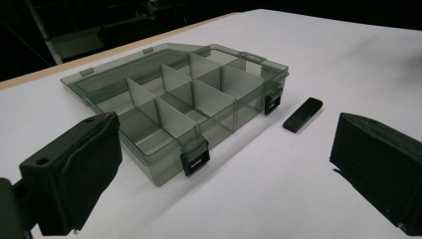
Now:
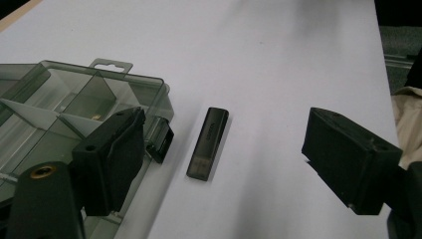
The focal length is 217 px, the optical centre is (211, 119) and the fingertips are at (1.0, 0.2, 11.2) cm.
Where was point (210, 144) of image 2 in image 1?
[305, 114]
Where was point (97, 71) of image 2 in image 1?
[245, 55]
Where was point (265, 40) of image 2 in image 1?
[366, 77]
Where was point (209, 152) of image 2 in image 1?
[304, 117]
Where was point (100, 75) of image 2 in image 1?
[245, 58]
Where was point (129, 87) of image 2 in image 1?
[260, 69]
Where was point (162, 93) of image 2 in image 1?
[281, 76]
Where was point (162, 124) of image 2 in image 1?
[279, 89]
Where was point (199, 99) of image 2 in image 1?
[301, 94]
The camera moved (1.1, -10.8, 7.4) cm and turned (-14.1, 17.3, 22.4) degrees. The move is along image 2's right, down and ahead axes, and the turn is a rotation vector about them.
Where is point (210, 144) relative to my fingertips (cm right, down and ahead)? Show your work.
Match in image 1: (305, 114)
Lens distortion: small
Without the rotation = (305, 114) rotated by (14.1, -17.3, -22.4) degrees = (220, 40)
Disparity in y = 40 − 144 = -104 px
Pixels from centre = 40 − 119 = -79 px
Depth = (focal length × move down − pixels from centre × move ahead) ÷ disparity = (217 × (-10.8) − (-79) × 7.4) ÷ (-104) = (-2343.6 − (-584.6)) ÷ (-104) = -1759 ÷ (-104) = 16.9 cm
Right of the camera = (x − centre x) × depth ÷ focal length = (210 − 211) × 16.9 ÷ 217 = -0.1 cm
Down from the camera = (y − centre y) × depth ÷ focal length = (144 − 119) × 16.9 ÷ 217 = 1.9 cm
From the fingertips = (right, down, depth) − fingertips = (-0.1, 1.9, 16.9) − (1.0, 0.2, 11.2) = (-1.1, 1.7, 5.7) cm
Between the fingers? no
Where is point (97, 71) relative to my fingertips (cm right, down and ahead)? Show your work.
Match in image 1: (245, 55)
Lens distortion: small
Without the rotation = (245, 55) rotated by (14.1, -17.3, -22.4) degrees = (138, -6)
Disparity in y = -6 − 71 = -77 px
Pixels from centre = -6 − 119 = -125 px
Depth = (focal length × move down − pixels from centre × move ahead) ÷ disparity = (217 × (-10.8) − (-125) × 7.4) ÷ (-77) = (-2343.6 − (-925)) ÷ (-77) = -1418.6 ÷ (-77) = 18.4 cm
Right of the camera ≈ -9.8 cm
Down from the camera ≈ -4.2 cm
From the fingertips = (right, down, depth) − fingertips = (-9.8, -4.2, 18.4) − (1.0, 0.2, 11.2) = (-10.8, -4.4, 7.2) cm
Between the fingers? no
